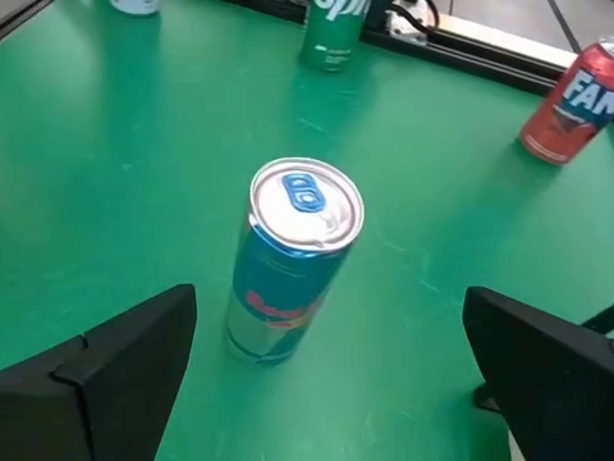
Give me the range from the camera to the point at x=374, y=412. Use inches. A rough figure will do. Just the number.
10

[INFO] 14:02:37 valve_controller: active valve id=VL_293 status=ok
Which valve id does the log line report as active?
The active valve id is VL_293.

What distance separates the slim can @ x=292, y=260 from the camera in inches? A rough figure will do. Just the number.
7

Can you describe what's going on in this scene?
A dark two-fingered gripper is positioned over a shiny green surface, with a blue and silver drink can standing between its fingers. A green can and a red can stand farther back, and part of another can shows at the top edge. Dark rails and a cable run along the far side of the surface.

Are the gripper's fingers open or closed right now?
Open

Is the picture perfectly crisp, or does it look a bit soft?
A bit soft

